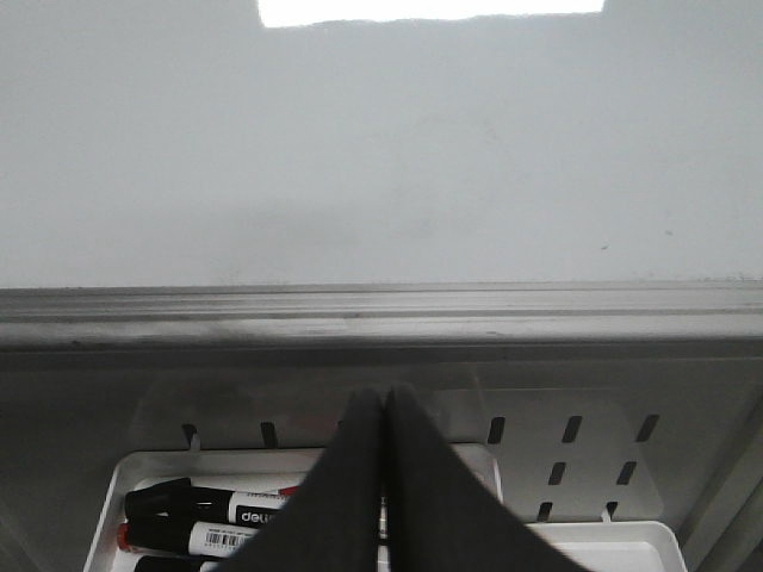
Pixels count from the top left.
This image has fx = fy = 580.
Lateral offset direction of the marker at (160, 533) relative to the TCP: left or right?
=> left
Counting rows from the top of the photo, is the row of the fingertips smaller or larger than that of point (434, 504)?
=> smaller
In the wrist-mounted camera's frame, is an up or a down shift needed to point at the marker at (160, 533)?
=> down
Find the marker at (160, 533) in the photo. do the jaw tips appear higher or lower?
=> higher
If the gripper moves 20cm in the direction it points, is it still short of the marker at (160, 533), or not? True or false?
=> false
